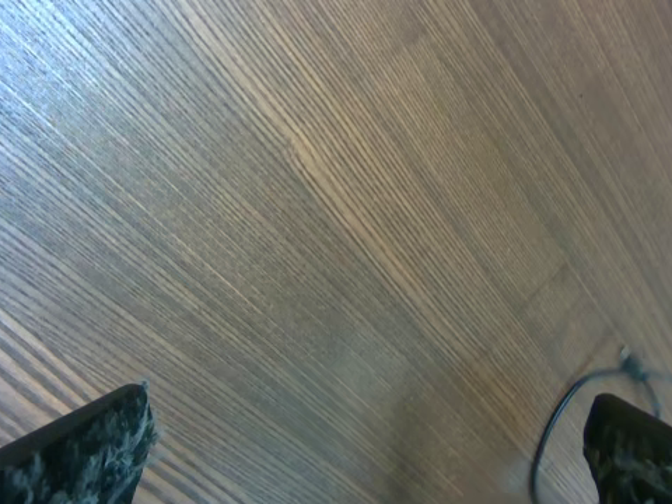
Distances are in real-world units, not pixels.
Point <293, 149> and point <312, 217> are 3.3 cm apart.
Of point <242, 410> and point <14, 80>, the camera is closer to point <14, 80>.
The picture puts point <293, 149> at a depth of 21.0 cm.
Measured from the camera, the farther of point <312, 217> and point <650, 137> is point <650, 137>.
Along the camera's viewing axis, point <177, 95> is 19.2 cm out.
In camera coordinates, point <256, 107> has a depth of 20.3 cm.
